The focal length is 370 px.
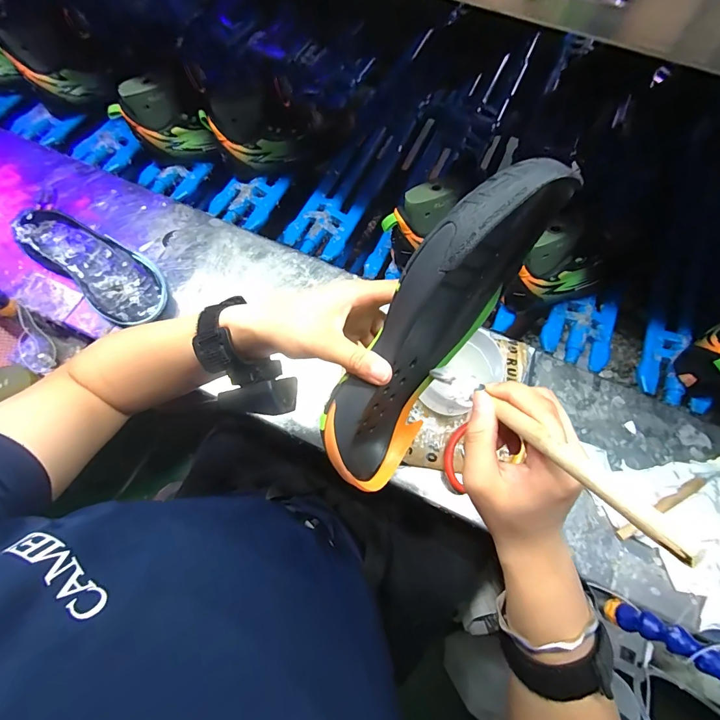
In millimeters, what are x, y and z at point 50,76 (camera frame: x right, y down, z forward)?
(-530, -486, 640)

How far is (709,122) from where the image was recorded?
0.681 metres

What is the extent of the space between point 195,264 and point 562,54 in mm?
876

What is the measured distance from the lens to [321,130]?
0.634 meters

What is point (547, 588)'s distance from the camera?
0.230 metres

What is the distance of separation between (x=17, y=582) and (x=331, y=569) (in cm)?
22.9

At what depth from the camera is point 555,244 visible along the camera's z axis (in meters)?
0.462

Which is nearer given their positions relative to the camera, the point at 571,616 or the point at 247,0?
the point at 571,616

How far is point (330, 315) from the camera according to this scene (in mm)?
262

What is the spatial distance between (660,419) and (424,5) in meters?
0.910

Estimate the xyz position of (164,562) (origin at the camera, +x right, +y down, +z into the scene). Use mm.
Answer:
(-111, 114, 211)

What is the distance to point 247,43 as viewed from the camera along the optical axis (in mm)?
822

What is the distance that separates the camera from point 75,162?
2.033 feet

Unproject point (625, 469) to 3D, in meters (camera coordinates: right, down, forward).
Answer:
(0.316, 0.131, 0.446)

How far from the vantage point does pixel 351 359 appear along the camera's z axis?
0.247 metres

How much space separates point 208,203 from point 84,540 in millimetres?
572

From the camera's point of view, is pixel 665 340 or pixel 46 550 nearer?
pixel 46 550

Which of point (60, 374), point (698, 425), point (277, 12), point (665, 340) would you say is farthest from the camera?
point (277, 12)

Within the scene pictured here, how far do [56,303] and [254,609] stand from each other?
52.1cm

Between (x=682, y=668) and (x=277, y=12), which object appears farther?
(x=277, y=12)

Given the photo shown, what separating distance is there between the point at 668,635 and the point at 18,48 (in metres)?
1.171

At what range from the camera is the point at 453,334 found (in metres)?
0.292

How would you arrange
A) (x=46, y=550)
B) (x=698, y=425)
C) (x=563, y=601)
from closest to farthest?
(x=46, y=550), (x=563, y=601), (x=698, y=425)
